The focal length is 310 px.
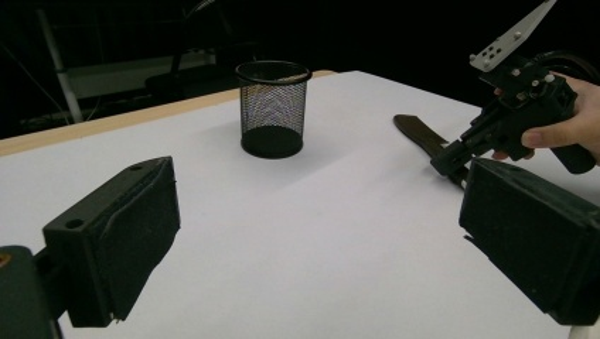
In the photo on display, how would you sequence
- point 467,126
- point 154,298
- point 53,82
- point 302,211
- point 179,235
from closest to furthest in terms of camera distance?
point 154,298
point 179,235
point 302,211
point 467,126
point 53,82

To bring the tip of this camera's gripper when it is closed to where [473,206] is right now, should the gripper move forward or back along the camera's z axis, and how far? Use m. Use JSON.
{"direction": "back", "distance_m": 0.017}

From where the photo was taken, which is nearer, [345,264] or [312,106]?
[345,264]

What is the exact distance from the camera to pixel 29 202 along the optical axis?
0.289 metres

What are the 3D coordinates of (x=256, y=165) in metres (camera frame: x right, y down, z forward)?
(-0.052, -0.004, 0.369)

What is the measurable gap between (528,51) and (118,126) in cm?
120.0

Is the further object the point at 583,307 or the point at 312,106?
the point at 312,106

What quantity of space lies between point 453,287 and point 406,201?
4.22 inches

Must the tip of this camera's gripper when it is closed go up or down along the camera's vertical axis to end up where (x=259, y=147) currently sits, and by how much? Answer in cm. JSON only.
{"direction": "up", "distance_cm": 2.9}

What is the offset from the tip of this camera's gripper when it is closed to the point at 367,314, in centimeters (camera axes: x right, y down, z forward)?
(3.8, 10.1, 10.5)

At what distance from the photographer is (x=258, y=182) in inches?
13.38

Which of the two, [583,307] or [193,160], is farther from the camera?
[193,160]

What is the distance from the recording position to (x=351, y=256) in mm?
261

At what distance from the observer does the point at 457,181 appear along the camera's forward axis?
35.7 cm

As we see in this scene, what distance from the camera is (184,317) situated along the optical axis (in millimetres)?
206

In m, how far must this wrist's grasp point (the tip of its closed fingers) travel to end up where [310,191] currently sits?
0.222

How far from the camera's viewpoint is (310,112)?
0.516 m

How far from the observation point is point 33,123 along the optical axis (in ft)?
5.449

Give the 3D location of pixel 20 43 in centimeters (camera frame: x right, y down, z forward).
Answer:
(-136.9, -62.2, 149.7)

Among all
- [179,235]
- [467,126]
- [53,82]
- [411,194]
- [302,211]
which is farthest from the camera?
[53,82]

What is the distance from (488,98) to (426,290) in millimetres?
1142

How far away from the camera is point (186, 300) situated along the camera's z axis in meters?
0.216

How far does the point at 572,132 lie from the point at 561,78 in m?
0.051

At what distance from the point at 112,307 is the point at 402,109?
559 millimetres

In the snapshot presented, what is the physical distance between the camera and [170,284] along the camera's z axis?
22.6 cm

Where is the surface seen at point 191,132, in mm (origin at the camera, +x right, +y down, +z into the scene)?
(-152, -53, 432)

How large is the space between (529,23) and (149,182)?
0.351 meters
